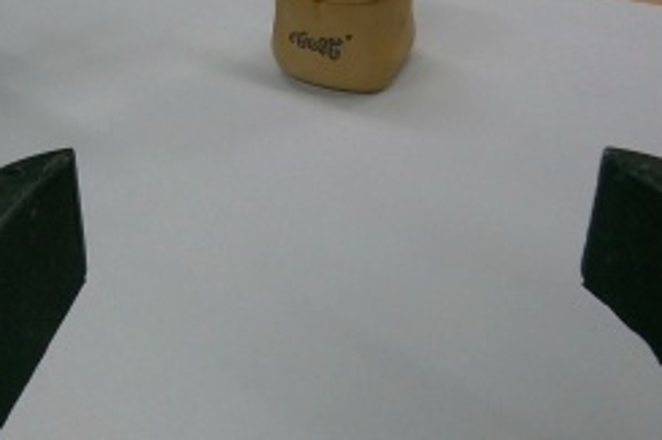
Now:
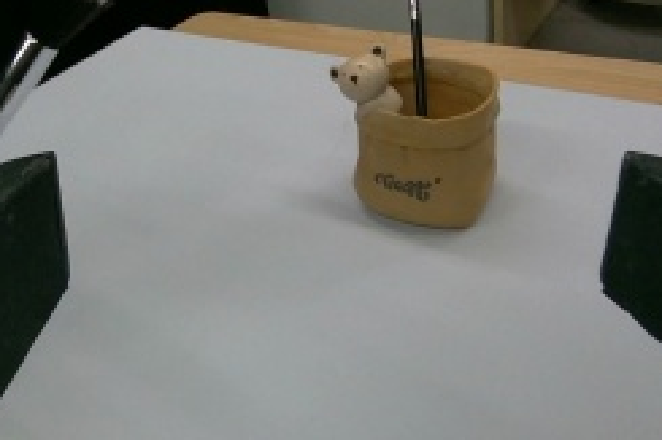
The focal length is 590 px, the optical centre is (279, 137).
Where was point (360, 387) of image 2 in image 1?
[250, 222]
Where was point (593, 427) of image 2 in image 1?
[462, 255]
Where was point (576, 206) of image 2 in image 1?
[487, 76]
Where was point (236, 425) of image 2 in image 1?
[126, 252]
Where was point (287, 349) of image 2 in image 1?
[186, 190]
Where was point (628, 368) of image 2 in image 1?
[505, 209]
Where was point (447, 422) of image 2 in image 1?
[327, 251]
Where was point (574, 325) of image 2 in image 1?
[463, 173]
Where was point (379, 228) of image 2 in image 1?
[294, 90]
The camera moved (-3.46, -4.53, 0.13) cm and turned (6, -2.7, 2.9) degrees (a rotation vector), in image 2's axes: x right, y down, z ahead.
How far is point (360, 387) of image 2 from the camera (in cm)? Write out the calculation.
In image 1: (250, 222)
Lens distortion: small
Corrected for the turn = (250, 222) rotated by (-6, 2.7, -2.9) degrees = (284, 287)
Shift in y = 287 - 387 = -100 px
Pixels from centre = 287 - 137 = 150 px
Depth = (focal length * move down - pixels from centre * move ahead) / shift = (590 * (-4.53) - 150 * 0.13) / (-100) = (-2672.7 - 19.5) / (-100) = -2692.2 / (-100) = 26.9 cm
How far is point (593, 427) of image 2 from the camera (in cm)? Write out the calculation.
In image 1: (462, 255)
Lens distortion: small
Corrected for the turn = (462, 255) rotated by (-6, 2.7, -2.9) degrees = (506, 313)
Shift in y = 313 - 427 = -114 px
Pixels from centre = 313 - 137 = 176 px
Depth = (focal length * move down - pixels from centre * move ahead) / shift = (590 * (-4.53) - 176 * 0.13) / (-114) = (-2672.7 - 22.88) / (-114) = -2695.58 / (-114) = 23.6 cm
